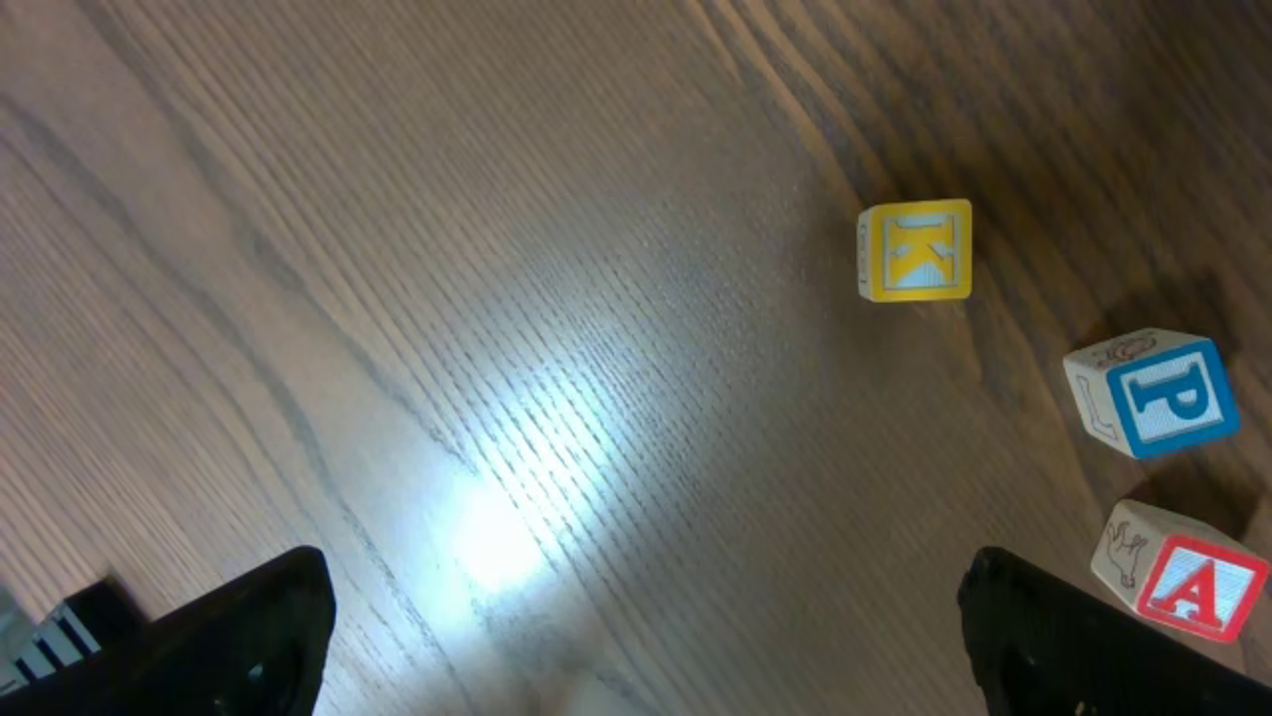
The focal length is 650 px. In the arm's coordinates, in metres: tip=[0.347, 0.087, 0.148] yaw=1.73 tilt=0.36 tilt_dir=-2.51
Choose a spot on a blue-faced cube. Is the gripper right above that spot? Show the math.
Blue-faced cube: pixel (1145, 376)
Spot straight below the gripper: (708, 393)
Offset right in the picture ≈ 0.133 m
Offset up in the picture ≈ 0.016 m
Picture right, in the arm's axes = (cos(yaw), sin(yaw)) = (cos(1.73), sin(1.73)) = (-0.159, 0.987)
Picture up, in the arm's axes = (-sin(yaw), cos(yaw)) = (-0.987, -0.159)
Move = offset right × picture right + offset up × picture up = 0.133 × (-0.159, 0.987) + 0.016 × (-0.987, -0.159) = (-0.037, 0.129) m
Target = tip + move = (0.347, 0.087) + (-0.037, 0.129) = (0.310, 0.216) m
Distance to move = √((-0.037)² + 0.129²) = 0.134 m
Lined up (within 0.02 m)? 0.134 ≥ 0.02, so no
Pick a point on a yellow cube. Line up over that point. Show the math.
Yellow cube: pixel (911, 235)
Spot straight below the gripper: (708, 393)
Offset right in the picture ≈ 0.064 m
Offset up in the picture ≈ 0.058 m
Picture right, in the arm's axes = (cos(yaw), sin(yaw)) = (cos(1.73), sin(1.73)) = (-0.159, 0.987)
Picture up, in the arm's axes = (-sin(yaw), cos(yaw)) = (-0.987, -0.159)
Move = offset right × picture right + offset up × picture up = 0.064 × (-0.159, 0.987) + 0.058 × (-0.987, -0.159) = (-0.067, 0.054) m
Target = tip + move = (0.347, 0.087) + (-0.067, 0.054) = (0.280, 0.141) m
Distance to move = √((-0.067)² + 0.054²) = 0.086 m
Lined up before the move (within 0.02 m)? 0.086 ≥ 0.02, so no
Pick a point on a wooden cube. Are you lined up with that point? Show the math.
Wooden cube: pixel (1177, 569)
Spot straight below the gripper: (708, 393)
Offset right in the picture ≈ 0.149 m
Offset up in the picture ≈ -0.043 m
Picture right, in the arm's axes = (cos(yaw), sin(yaw)) = (cos(1.73), sin(1.73)) = (-0.159, 0.987)
Picture up, in the arm's axes = (-sin(yaw), cos(yaw)) = (-0.987, -0.159)
Move = offset right × picture right + offset up × picture up = 0.149 × (-0.159, 0.987) + (-0.043) × (-0.987, -0.159) = (0.019, 0.154) m
Target = tip + move = (0.347, 0.087) + (0.019, 0.154) = (0.366, 0.241) m
Distance to move = √(0.019² + 0.154²) = 0.155 m
Lined up (within 0.02 m)? 0.155 ≥ 0.02, so no
